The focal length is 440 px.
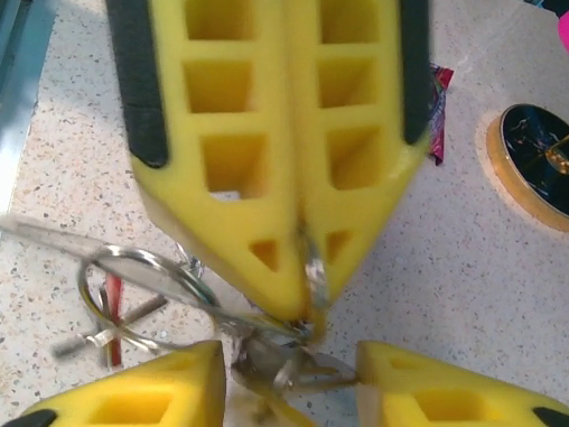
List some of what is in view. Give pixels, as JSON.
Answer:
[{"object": "metal key", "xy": [285, 362]}]

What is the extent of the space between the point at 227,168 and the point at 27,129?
0.917 ft

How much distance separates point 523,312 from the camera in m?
0.379

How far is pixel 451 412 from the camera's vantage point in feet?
0.241

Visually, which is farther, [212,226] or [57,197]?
[57,197]

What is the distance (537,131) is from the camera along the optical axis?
482 mm

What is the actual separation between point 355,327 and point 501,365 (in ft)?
0.421

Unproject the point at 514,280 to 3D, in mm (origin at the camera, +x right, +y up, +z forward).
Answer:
(206, -60, 392)

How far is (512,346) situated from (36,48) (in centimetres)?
45.0

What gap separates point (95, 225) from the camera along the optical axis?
282 millimetres

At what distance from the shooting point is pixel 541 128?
0.489 metres

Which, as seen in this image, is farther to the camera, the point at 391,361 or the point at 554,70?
the point at 554,70

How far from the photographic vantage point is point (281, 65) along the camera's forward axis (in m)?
0.066

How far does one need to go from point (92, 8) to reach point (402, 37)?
0.374m

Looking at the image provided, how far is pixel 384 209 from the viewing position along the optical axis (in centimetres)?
7.6

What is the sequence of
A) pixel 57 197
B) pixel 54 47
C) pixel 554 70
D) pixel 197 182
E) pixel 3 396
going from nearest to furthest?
1. pixel 197 182
2. pixel 3 396
3. pixel 57 197
4. pixel 54 47
5. pixel 554 70

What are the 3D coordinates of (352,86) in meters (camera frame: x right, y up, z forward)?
(0.012, 0.022, 0.075)

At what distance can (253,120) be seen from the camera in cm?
6.6
